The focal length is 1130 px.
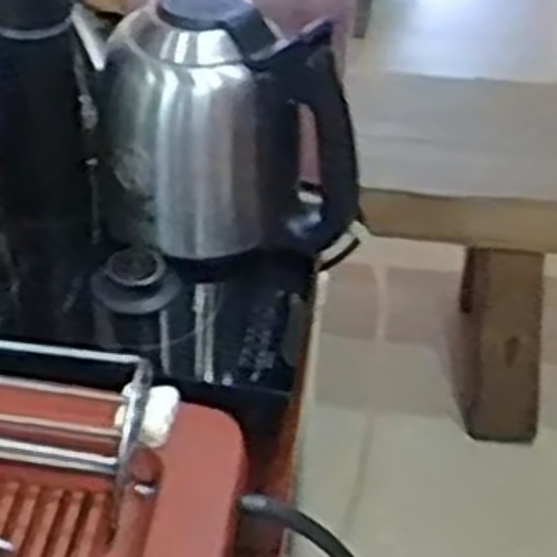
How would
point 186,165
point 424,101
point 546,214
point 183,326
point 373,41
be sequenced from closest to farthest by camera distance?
point 186,165 → point 183,326 → point 546,214 → point 424,101 → point 373,41

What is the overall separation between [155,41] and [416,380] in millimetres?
1188

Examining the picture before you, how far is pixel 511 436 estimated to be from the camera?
65.20 inches

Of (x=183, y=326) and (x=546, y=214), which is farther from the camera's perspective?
(x=546, y=214)

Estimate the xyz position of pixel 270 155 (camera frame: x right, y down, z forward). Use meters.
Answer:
(-0.006, -0.082, 0.748)

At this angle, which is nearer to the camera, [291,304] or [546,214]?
[291,304]

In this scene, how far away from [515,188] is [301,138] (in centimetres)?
83.1

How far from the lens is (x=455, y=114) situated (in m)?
1.652

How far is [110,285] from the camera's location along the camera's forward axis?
0.748 meters

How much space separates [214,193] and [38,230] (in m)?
0.153

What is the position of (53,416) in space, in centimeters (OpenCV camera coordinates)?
(-13.2, 8.1, 65.8)

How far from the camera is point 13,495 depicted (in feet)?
2.103

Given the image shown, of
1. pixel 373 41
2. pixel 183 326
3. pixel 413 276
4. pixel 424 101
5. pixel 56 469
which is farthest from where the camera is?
pixel 373 41

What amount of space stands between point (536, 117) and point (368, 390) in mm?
497

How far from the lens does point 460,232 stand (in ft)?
5.081

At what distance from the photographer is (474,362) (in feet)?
5.349

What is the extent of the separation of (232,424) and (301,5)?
680 mm

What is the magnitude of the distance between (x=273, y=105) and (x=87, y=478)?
25.9 centimetres

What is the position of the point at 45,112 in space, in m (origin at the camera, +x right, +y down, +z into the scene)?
(-0.167, -0.119, 0.793)

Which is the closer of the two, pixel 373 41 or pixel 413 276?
pixel 413 276

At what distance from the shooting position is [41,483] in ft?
2.113

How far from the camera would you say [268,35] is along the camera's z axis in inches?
28.53

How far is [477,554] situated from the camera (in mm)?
1585
